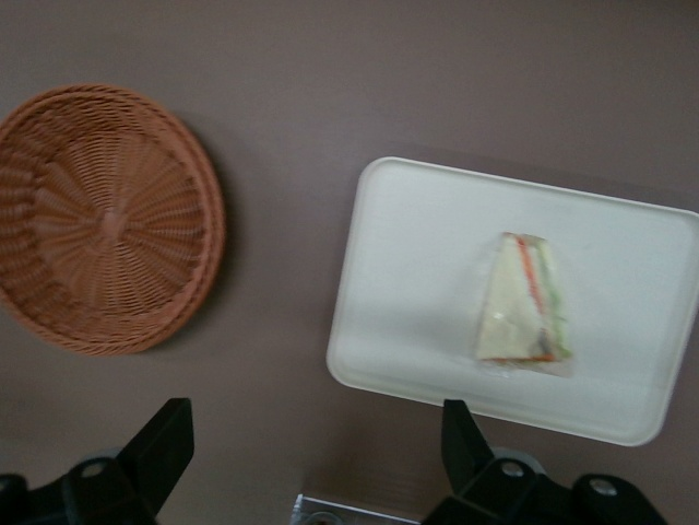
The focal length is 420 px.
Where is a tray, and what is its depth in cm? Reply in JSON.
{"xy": [416, 329], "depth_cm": 48.3}
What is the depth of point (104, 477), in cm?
10.1
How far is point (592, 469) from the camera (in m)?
0.48
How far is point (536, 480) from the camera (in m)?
0.10
